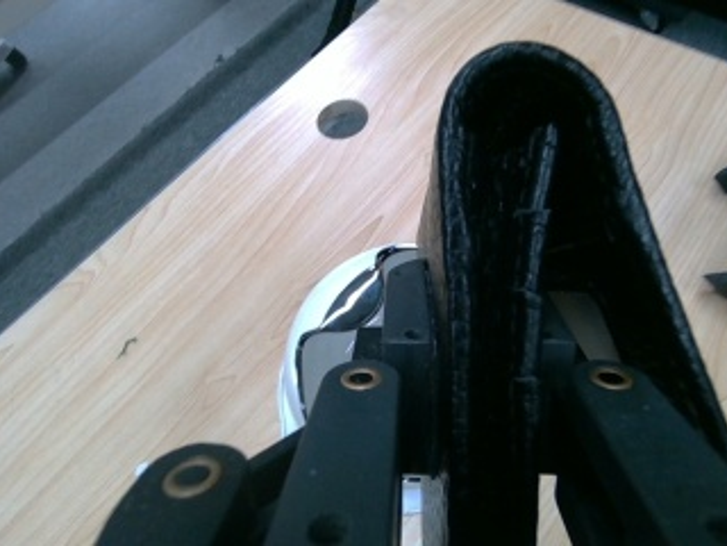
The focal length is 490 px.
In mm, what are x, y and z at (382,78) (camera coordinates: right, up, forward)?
(20, 191, 484)

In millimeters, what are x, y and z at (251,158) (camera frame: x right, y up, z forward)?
(-103, 106, 468)

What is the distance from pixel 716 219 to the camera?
35.5 cm

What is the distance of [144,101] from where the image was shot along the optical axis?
141.9cm

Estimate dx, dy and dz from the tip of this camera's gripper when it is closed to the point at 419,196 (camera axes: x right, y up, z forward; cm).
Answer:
(2.8, 7.2, 30.3)

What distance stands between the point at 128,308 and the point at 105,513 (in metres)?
0.15

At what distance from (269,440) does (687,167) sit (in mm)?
387

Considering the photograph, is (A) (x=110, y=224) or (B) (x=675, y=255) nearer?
(B) (x=675, y=255)

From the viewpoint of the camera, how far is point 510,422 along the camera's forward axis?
74 millimetres

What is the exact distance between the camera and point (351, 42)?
0.52 meters

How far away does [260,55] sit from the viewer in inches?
55.90

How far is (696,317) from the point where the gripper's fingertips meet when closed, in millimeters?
304

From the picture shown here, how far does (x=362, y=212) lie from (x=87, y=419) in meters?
0.26

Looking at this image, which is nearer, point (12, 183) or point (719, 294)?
point (719, 294)

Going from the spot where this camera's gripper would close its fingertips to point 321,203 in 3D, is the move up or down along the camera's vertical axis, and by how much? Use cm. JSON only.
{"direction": "up", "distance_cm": 6.7}

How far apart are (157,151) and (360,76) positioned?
39.27 inches

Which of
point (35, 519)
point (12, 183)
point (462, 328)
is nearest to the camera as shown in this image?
point (462, 328)

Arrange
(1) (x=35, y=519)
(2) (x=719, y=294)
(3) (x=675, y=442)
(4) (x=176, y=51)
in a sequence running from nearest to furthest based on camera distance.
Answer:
(3) (x=675, y=442)
(2) (x=719, y=294)
(1) (x=35, y=519)
(4) (x=176, y=51)

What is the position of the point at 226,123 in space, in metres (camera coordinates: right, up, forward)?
(-0.358, 0.392, 1.332)

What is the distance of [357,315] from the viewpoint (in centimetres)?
24.7

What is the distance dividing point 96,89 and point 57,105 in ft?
0.37

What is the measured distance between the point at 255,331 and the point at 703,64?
45.9 centimetres

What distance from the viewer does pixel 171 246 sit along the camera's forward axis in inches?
17.28

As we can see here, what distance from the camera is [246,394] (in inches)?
14.39

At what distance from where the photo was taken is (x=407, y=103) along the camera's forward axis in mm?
464

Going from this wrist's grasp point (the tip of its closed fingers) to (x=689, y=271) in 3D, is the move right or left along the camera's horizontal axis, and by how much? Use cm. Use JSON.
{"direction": "right", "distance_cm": 22.0}

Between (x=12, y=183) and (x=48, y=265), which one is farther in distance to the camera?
(x=12, y=183)
